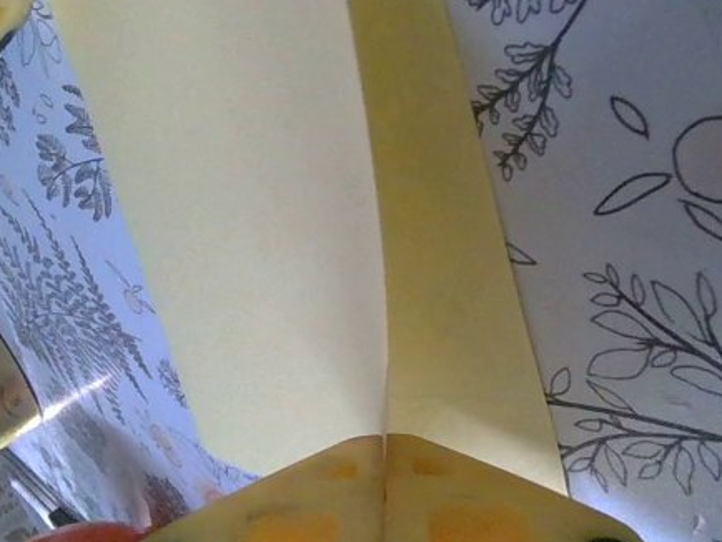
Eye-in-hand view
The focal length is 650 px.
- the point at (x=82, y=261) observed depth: 0.198 m
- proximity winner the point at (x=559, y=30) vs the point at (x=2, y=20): the point at (x=559, y=30)
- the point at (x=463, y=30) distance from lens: 0.069 m
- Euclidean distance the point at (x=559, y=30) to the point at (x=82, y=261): 0.172 m
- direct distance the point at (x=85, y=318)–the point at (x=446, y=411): 0.164 m
